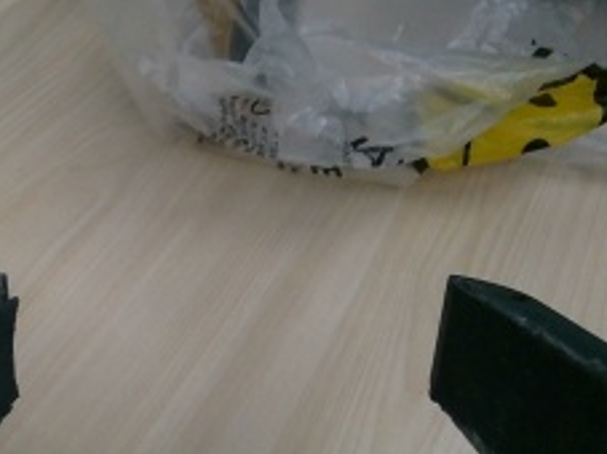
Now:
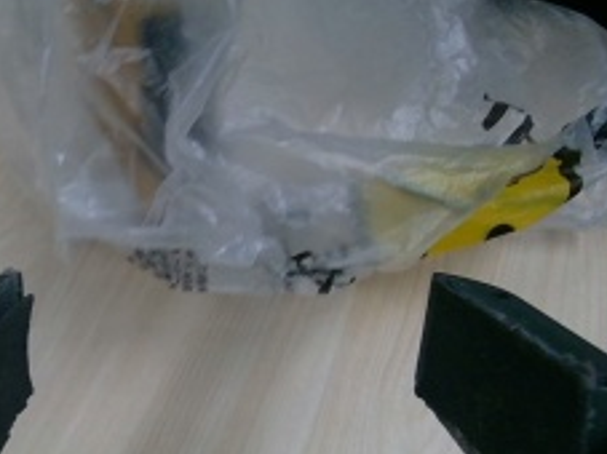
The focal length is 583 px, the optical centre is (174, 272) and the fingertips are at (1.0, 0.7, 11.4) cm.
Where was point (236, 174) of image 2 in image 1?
[311, 62]
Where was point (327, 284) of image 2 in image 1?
[378, 161]
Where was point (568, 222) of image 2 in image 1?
[602, 158]
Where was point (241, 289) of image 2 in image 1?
[306, 159]
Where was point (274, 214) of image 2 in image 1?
[337, 101]
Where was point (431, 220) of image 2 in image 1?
[473, 109]
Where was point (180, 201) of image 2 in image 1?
[267, 57]
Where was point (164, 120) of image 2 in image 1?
out of view
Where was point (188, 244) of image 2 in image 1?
[270, 93]
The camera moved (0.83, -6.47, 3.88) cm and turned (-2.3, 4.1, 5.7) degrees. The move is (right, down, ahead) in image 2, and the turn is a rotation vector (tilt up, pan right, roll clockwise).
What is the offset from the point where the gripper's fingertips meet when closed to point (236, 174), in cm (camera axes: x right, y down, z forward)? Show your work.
Match in image 1: (311, 62)
Lens distortion: small
Without the rotation = (311, 62) rotated by (2.3, -4.1, -5.7) degrees = (247, 27)
Shift in y = 27 - 174 = -147 px
Pixels from centre = 27 - 272 = -245 px
Depth = (focal length × move down - pixels from centre × move ahead) / shift = (583 × (-6.47) - (-245) × 3.88) / (-147) = (-3772.01 - (-950.6)) / (-147) = -2821.41 / (-147) = 19.2 cm
Right of the camera = (x - centre x) × depth / focal length = (236 - 174) × 19.2 / 583 = 2.0 cm
Down from the camera = (y - centre y) × depth / focal length = (174 - 272) × 19.2 / 583 = -3.2 cm
From the fingertips = (right, down, depth) - fingertips = (2.0, -3.2, 19.2) - (1.0, 0.7, 11.4) = (1.0, -3.9, 7.8) cm
Is that point where the fingertips would close? no
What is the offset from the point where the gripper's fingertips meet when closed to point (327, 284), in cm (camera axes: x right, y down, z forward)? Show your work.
Match in image 1: (378, 161)
Lens distortion: small
Without the rotation = (378, 161) rotated by (2.3, -4.1, -5.7) degrees = (321, 122)
Shift in y = 122 - 284 = -162 px
Pixels from centre = 122 - 272 = -150 px
Depth = (focal length × move down - pixels from centre × move ahead) / shift = (583 × (-6.47) - (-150) × 3.88) / (-162) = (-3772.01 - (-582)) / (-162) = -3190.01 / (-162) = 19.7 cm
Right of the camera = (x - centre x) × depth / focal length = (327 - 174) × 19.7 / 583 = 5.2 cm
Down from the camera = (y - centre y) × depth / focal length = (284 - 272) × 19.7 / 583 = 0.4 cm
From the fingertips = (right, down, depth) - fingertips = (5.2, 0.4, 19.7) - (1.0, 0.7, 11.4) = (4.2, -0.3, 8.3) cm
Is that point where the fingertips would close? no
